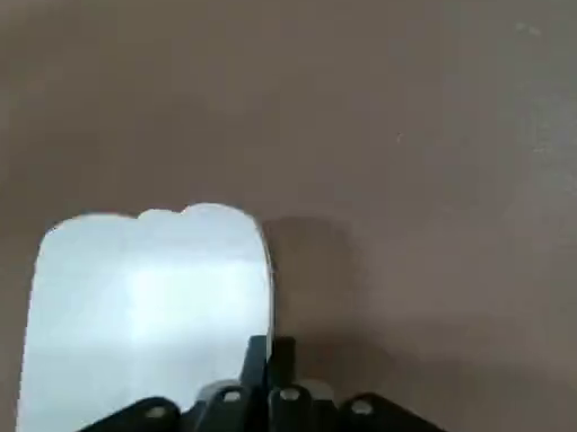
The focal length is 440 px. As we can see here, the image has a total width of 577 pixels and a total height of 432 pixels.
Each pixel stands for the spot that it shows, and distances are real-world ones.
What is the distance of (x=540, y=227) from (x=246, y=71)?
0.140 metres

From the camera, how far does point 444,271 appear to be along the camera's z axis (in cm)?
16.6

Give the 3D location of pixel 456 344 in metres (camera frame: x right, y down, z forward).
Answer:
(0.063, 0.048, 0.162)

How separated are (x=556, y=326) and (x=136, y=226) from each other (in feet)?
0.552

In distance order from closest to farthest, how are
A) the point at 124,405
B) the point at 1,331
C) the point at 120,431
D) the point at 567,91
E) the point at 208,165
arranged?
the point at 120,431 → the point at 567,91 → the point at 124,405 → the point at 208,165 → the point at 1,331

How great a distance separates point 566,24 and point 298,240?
13.4 cm

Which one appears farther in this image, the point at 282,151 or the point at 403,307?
the point at 282,151

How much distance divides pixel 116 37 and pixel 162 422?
0.199 m

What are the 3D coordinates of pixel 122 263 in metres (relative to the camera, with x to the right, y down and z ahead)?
(-0.071, 0.020, 0.188)

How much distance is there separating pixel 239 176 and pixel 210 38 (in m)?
0.071

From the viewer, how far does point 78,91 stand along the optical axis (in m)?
0.233

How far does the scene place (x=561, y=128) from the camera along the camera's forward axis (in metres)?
0.158

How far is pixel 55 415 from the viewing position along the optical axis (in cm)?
18.1

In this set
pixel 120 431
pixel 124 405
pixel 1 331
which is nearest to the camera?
pixel 120 431

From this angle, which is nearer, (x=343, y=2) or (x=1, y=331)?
(x=343, y=2)

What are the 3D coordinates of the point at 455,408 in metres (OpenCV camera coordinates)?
(0.062, 0.071, 0.160)

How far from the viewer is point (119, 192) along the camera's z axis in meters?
0.218

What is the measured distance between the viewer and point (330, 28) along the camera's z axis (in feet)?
0.627

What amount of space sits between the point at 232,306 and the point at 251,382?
0.197 feet

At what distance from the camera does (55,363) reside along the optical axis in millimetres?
185

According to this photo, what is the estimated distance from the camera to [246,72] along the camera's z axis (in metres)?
0.202

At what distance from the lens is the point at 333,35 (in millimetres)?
190

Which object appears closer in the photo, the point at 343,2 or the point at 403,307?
the point at 403,307
